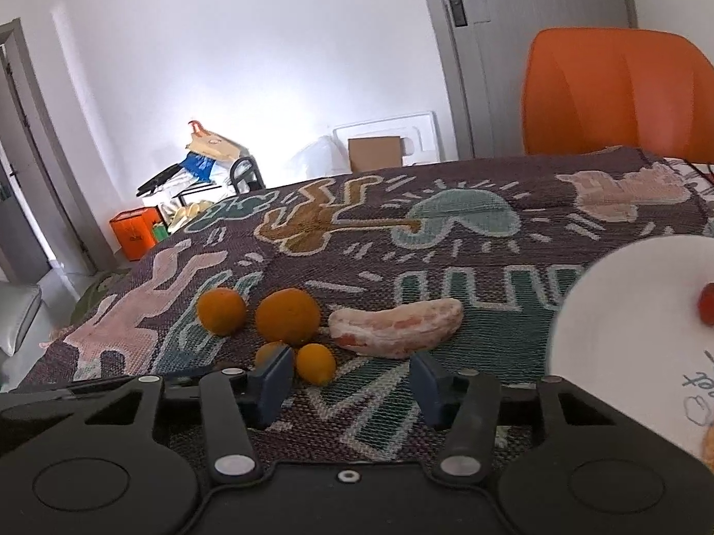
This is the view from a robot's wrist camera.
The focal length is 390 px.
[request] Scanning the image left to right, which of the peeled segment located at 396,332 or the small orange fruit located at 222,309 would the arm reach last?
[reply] the peeled segment
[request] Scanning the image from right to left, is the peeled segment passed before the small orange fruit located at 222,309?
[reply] yes
